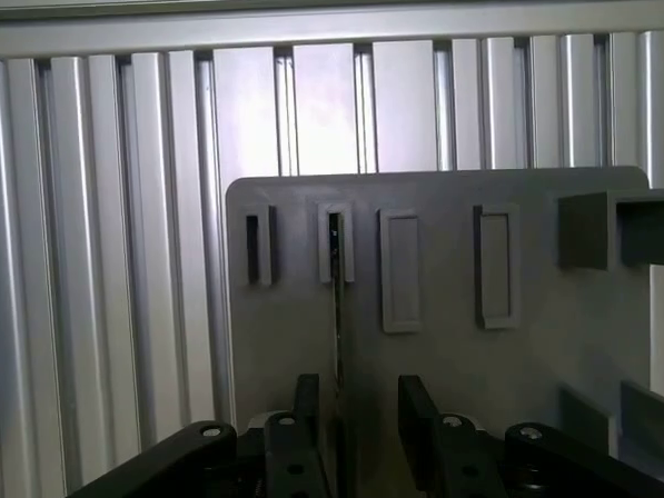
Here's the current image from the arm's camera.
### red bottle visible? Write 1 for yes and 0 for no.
0

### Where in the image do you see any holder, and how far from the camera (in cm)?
(449, 360), 21.5 centimetres

